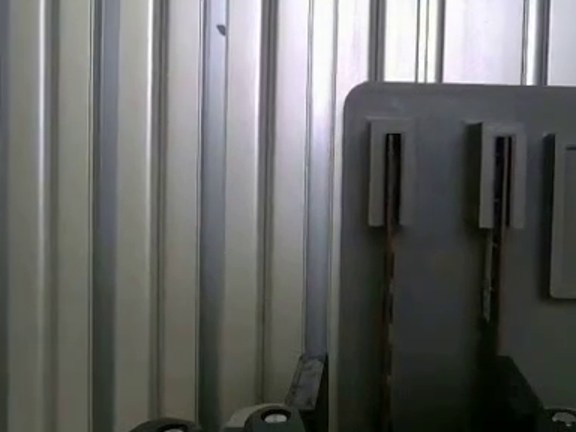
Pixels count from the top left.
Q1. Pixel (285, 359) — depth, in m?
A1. Looks like 0.227 meters.

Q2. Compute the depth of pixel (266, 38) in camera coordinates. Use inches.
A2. 8.6 inches, roughly.

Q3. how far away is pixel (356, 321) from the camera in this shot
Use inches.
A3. Pixel (356, 321) sits about 8.5 inches away.

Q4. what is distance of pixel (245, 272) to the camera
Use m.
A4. About 0.226 meters.

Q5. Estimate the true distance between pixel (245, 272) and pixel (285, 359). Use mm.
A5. Just about 36 millimeters.

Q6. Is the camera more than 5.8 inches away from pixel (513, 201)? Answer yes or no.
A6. yes

